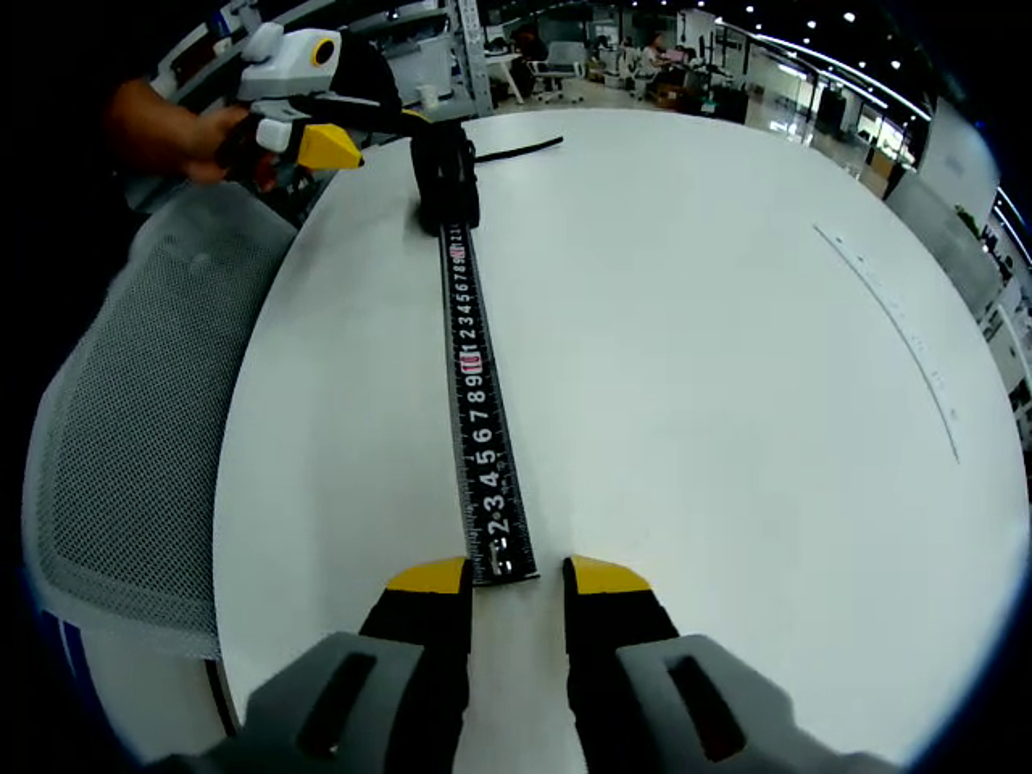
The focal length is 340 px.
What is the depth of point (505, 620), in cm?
11.7
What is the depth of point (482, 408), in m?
0.154
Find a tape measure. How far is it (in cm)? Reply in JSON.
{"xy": [500, 549], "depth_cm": 12.2}
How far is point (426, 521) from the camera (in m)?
0.141
